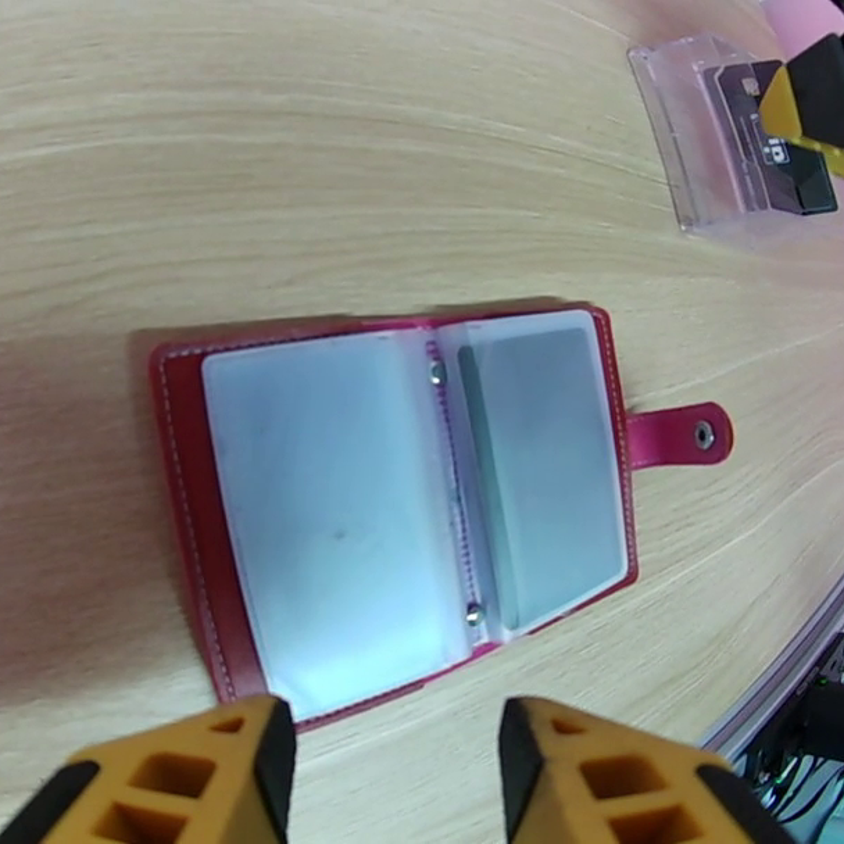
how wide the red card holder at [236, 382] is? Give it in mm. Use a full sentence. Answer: The breadth of the red card holder at [236, 382] is about 103 mm.
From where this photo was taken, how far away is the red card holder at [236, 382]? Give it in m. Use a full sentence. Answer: From the lens, the red card holder at [236, 382] is about 0.133 m away.
